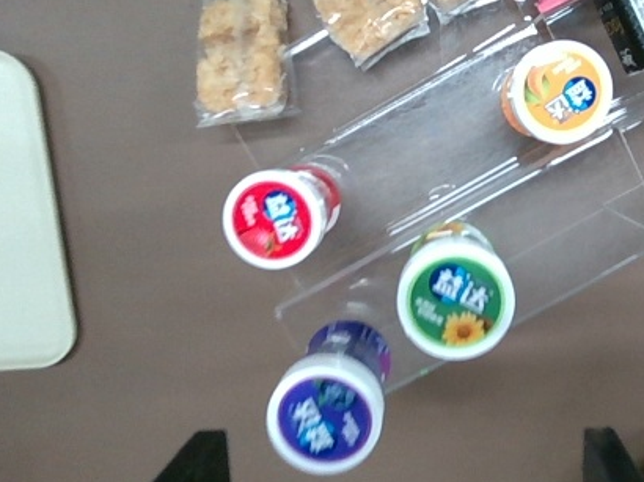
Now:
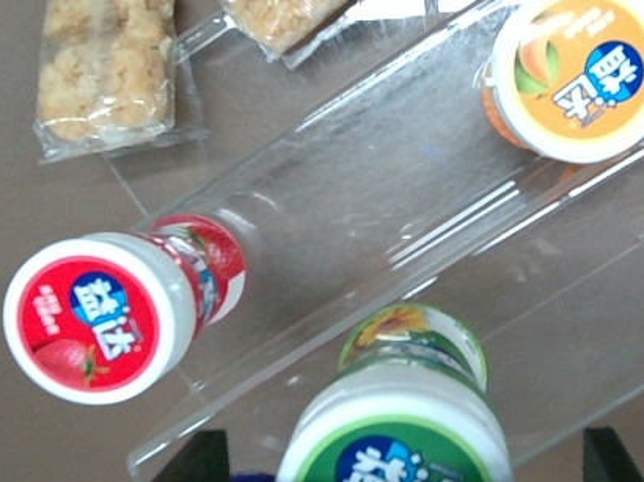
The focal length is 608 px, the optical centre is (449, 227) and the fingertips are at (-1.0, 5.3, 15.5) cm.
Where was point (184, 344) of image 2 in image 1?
[320, 238]
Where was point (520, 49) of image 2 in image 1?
[528, 77]
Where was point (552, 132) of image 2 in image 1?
[542, 125]
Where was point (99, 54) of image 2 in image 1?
[241, 55]
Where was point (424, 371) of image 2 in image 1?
[469, 242]
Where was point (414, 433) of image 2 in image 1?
[468, 263]
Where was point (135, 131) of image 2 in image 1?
[262, 108]
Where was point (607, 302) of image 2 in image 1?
[570, 228]
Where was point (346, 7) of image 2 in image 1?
[408, 31]
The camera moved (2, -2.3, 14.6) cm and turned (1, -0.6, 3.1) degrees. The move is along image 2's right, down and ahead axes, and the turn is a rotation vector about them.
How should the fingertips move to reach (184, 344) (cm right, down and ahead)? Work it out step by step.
In image 1: (320, 238)
Lens distortion: small
Corrected for the turn = (320, 238) rotated by (-1, 0.6, -3.1) degrees = (328, 255)
Disparity in x = 328 - 184 = 144 px
Pixels from centre = 328 - 449 = -121 px
Depth = (focal length · move right - pixels from centre · move ahead) / disparity = (608 · 2 - (-121) · 14.6) / 144 = (1216 - (-1766.6)) / 144 = 2982.6 / 144 = 20.7 cm
Right of the camera ≈ -9.2 cm
Down from the camera ≈ 4.1 cm
From the fingertips = (right, down, depth) - fingertips = (-9.2, 4.1, 20.7) - (-1.0, 5.3, 15.5) = (-8.2, -1.2, 5.2) cm
Would the fingertips close on that exact spot? no
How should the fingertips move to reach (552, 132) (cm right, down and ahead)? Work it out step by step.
In image 1: (542, 125)
Lens distortion: small
Corrected for the turn = (542, 125) rotated by (-1, 0.6, -3.1) degrees = (543, 131)
Disparity in x = 543 - 552 = -9 px, too small to triangulate
Estimated depth ≈ 18.5 cm
Right of the camera = (x - centre x) · depth / focal length = (552 - 449) · 18.5 / 608 = 3.1 cm
Down from the camera = (y - centre y) · depth / focal length = (132 - 227) · 18.5 / 608 = -2.9 cm
From the fingertips = (right, down, depth) - fingertips = (3.1, -2.9, 18.5) - (-1.0, 5.3, 15.5) = (4.1, -8.2, 3.0) cm
Would the fingertips close on that exact spot? no
